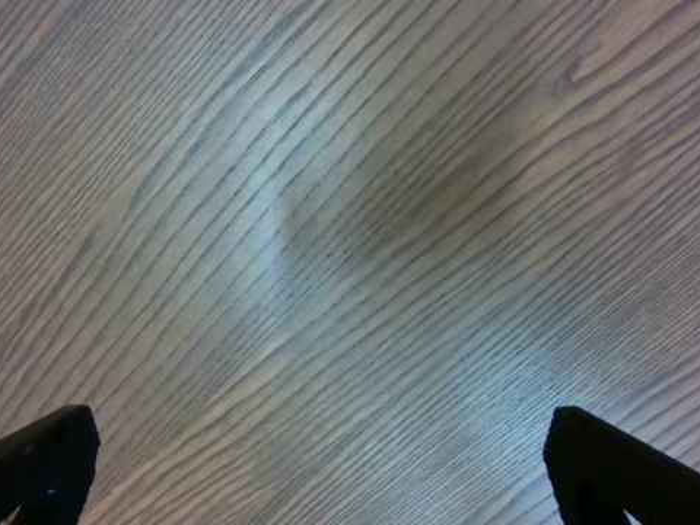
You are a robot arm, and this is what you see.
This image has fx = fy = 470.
point (347,209) camera depth ... 26 cm
depth to point (519,247) ... 26 cm
distance from camera to point (350,290) ... 27 cm
point (212,24) → point (226,503) length ... 29 cm
distance from point (519,247) to point (646,245) ... 7 cm
front-most of point (212,24), point (226,503) ... point (212,24)
point (659,403) camera depth ... 28 cm
camera depth of point (646,245) ... 26 cm
